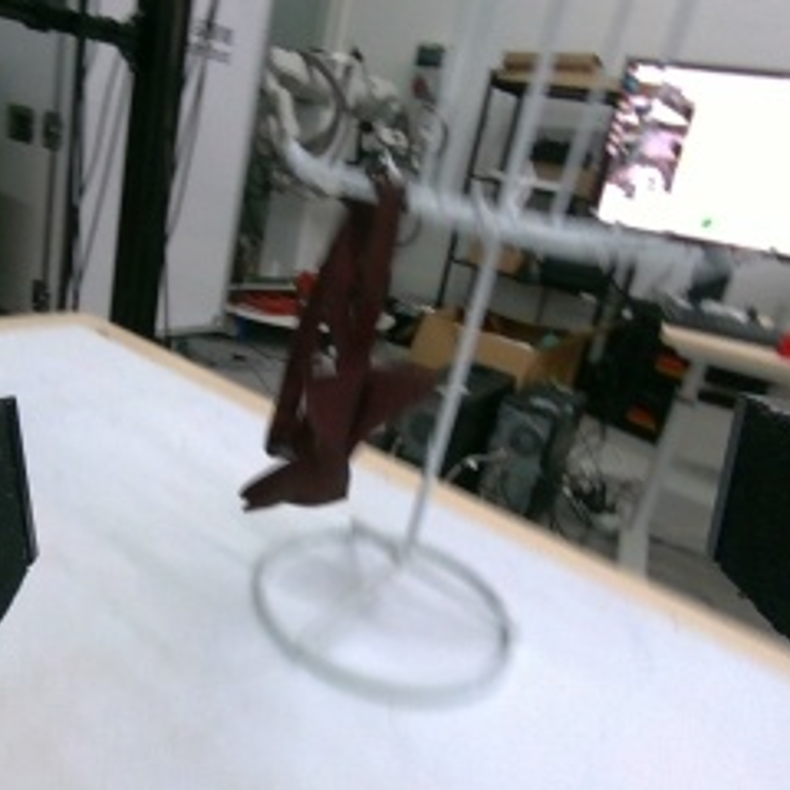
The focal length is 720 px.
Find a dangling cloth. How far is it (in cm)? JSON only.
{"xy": [343, 393], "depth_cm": 31.8}
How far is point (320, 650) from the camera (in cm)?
33.5
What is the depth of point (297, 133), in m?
3.132
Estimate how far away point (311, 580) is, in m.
0.386
